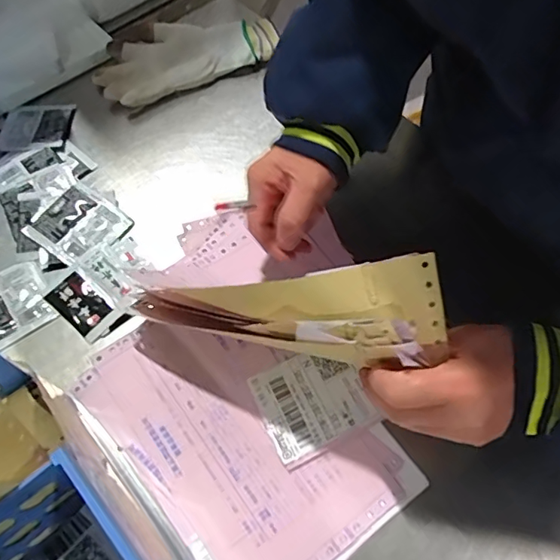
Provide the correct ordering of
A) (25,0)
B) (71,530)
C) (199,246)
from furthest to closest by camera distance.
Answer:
(25,0) > (199,246) > (71,530)

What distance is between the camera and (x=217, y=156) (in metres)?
0.55

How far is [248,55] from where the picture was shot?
582mm

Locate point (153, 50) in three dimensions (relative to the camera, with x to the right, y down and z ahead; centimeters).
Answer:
(-14.4, -26.1, 57.0)

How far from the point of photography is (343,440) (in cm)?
39.4

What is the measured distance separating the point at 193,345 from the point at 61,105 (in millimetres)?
331

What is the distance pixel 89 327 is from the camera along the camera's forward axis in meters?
0.44

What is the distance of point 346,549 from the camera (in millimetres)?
360

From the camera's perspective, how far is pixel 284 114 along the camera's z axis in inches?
15.44

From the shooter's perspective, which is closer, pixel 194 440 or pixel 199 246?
pixel 194 440

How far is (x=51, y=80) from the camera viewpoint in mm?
565

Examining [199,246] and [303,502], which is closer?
[303,502]

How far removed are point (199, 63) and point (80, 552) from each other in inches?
19.37

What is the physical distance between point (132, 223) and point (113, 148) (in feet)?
0.34

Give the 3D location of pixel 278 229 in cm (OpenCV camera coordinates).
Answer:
(-0.1, -4.0, 39.1)

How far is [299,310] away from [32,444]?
0.18m

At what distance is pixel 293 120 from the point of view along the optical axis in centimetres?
38.6

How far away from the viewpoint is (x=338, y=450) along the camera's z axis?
0.39m

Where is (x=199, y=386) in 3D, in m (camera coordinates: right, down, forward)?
(-0.068, 0.089, 0.420)

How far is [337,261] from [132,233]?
8.03 inches

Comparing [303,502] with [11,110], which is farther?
[11,110]

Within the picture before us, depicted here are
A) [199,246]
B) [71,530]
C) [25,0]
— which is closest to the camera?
[71,530]

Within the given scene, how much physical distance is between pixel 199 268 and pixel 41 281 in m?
0.15
